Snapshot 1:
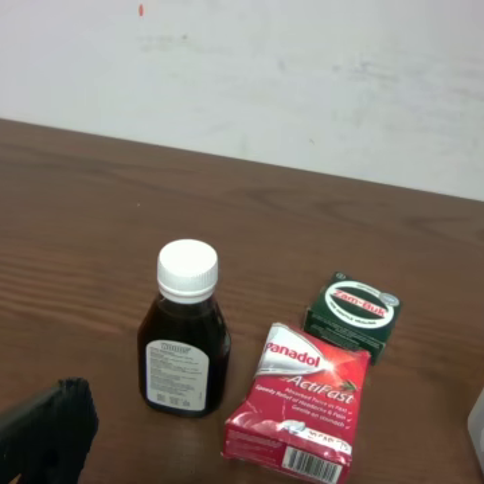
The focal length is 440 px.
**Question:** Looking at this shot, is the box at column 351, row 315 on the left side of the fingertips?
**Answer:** No

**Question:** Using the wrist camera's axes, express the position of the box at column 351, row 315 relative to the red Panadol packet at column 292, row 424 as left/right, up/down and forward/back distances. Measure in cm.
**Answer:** 4.5 to the right, 4.4 up, 9.4 forward

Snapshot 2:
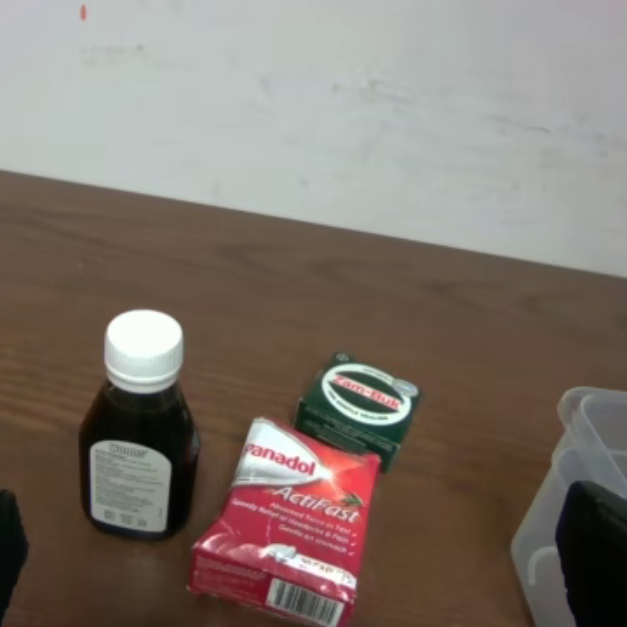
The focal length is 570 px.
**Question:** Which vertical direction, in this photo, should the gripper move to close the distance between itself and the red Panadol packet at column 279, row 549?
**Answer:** down

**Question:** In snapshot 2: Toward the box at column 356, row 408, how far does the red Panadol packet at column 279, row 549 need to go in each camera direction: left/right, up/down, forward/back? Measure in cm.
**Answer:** 4.5 to the right, 4.4 up, 9.4 forward

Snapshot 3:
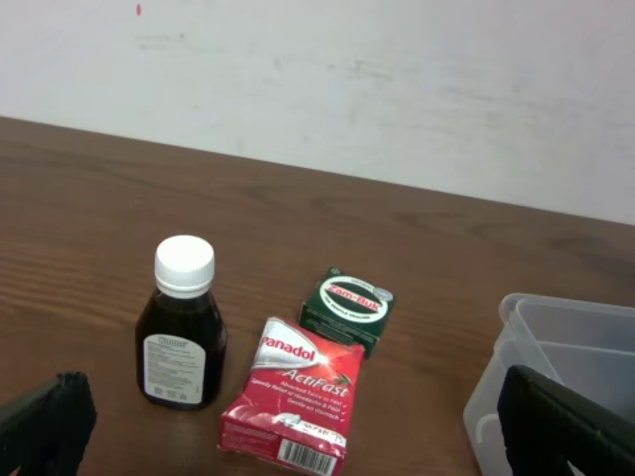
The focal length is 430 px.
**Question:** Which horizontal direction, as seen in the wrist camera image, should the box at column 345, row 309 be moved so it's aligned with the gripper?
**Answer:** left

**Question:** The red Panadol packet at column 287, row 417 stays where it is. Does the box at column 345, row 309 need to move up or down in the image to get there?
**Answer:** down

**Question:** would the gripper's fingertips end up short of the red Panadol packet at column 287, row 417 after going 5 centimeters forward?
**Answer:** Yes

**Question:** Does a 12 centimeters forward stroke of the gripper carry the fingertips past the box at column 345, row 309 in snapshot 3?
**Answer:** No

